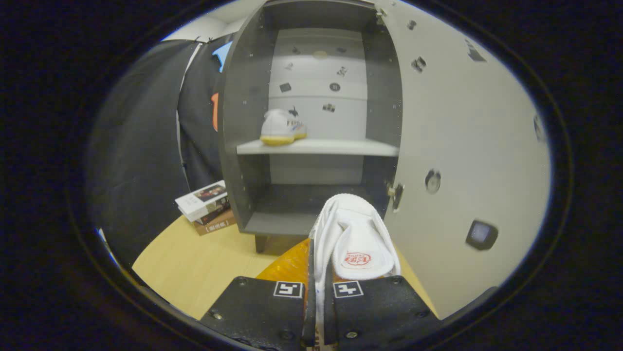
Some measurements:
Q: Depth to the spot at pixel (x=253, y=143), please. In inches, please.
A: About 13.1 inches.
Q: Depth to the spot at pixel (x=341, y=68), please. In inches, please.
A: About 17.0 inches.
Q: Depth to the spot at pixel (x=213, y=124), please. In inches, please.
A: About 27.5 inches.
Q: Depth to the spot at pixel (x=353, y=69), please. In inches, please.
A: About 17.0 inches.
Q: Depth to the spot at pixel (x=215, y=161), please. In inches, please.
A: About 30.5 inches.
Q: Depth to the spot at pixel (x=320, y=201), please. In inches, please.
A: About 17.7 inches.
